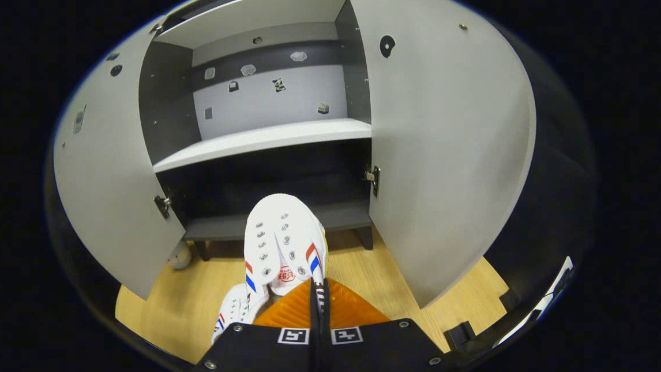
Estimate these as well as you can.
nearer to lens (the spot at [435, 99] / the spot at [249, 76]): The spot at [435, 99].
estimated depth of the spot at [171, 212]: 0.316m.
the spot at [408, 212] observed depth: 0.237m.
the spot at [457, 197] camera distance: 0.139m.
